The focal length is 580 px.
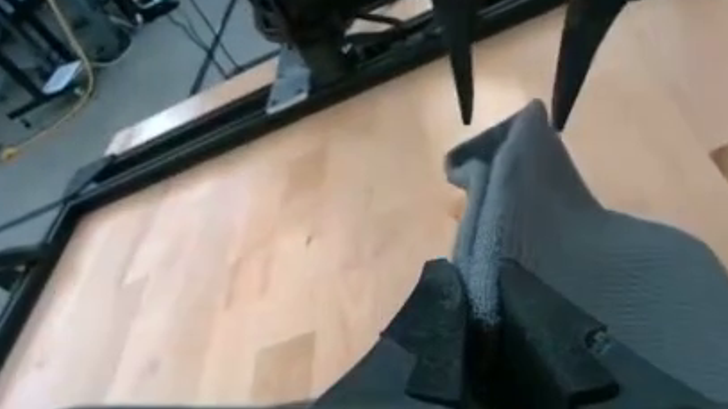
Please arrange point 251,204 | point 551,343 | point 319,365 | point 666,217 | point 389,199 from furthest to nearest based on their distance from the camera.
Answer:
point 251,204 > point 389,199 > point 319,365 > point 666,217 > point 551,343

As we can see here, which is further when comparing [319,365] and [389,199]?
[389,199]

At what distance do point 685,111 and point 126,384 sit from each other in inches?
18.80

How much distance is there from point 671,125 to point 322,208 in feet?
0.954

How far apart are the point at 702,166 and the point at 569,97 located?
0.136m

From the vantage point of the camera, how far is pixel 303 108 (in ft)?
2.109

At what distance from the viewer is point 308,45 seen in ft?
1.983

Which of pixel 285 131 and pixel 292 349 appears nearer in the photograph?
pixel 292 349

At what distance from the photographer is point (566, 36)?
27.7 cm

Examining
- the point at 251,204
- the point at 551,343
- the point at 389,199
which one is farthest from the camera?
the point at 251,204

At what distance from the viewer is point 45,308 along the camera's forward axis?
64.1 centimetres

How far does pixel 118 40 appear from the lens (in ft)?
16.278

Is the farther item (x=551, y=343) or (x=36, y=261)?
(x=36, y=261)

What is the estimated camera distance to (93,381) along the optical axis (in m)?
0.511

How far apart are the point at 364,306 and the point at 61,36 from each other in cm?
528.3

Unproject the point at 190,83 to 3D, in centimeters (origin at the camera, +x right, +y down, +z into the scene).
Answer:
(-106.3, -75.4, 369.8)

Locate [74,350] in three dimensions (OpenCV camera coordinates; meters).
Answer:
(-0.263, 0.134, 0.558)

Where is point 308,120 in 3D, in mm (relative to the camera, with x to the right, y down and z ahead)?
(-59, -92, 645)

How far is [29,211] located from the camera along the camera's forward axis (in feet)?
11.309

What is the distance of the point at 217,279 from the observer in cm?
52.4

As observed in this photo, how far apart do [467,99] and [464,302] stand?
219mm

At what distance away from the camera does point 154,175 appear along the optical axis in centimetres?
71.3

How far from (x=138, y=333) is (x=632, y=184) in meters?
0.424
